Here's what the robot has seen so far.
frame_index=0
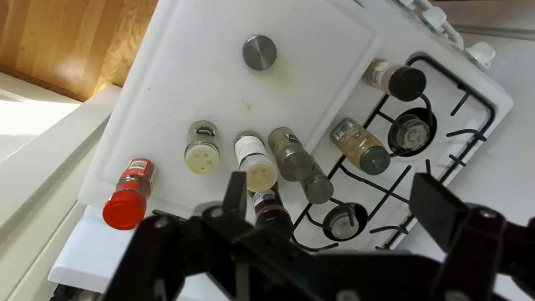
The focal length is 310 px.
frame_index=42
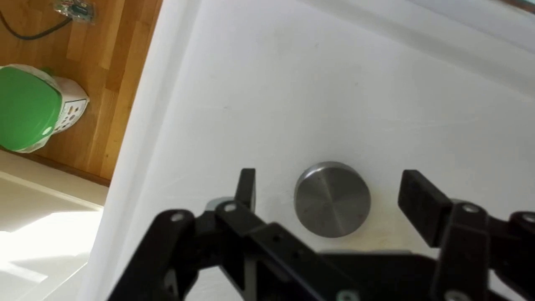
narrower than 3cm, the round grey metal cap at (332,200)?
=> No
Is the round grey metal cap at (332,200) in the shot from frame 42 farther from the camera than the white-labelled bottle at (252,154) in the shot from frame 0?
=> No
